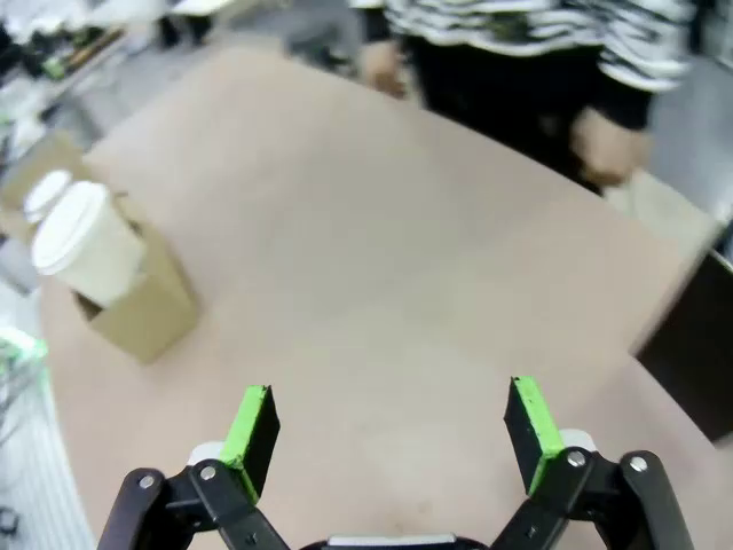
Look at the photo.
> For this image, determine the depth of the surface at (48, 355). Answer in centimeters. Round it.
Around 45 centimeters
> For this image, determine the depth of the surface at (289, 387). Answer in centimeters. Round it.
Around 34 centimeters
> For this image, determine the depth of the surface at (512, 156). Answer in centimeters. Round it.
Around 41 centimeters
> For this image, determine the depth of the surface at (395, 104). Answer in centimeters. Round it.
Around 52 centimeters
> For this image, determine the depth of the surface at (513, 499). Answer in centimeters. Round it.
Around 25 centimeters
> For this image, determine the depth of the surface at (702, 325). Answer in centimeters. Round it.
Around 18 centimeters
